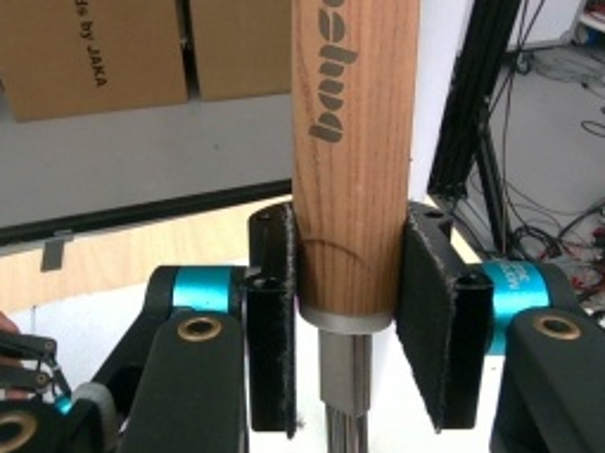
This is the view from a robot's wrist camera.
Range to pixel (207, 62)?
186 cm
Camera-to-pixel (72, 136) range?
176 cm
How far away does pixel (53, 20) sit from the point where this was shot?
161 cm
